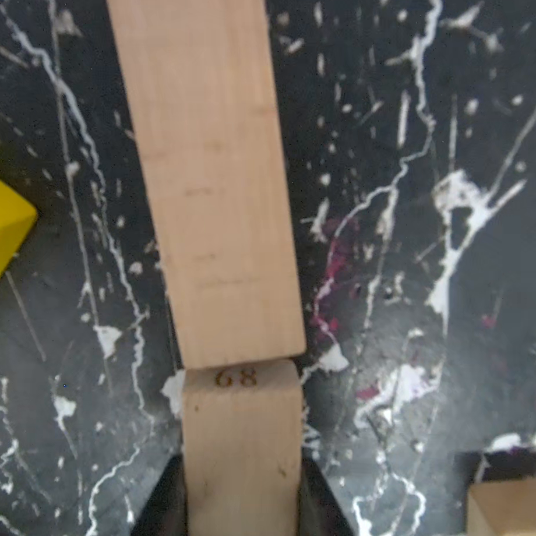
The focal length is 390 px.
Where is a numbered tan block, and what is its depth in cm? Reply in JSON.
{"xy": [242, 403], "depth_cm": 7.8}
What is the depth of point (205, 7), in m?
0.062
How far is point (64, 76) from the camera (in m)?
0.078
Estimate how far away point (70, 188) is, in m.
0.083
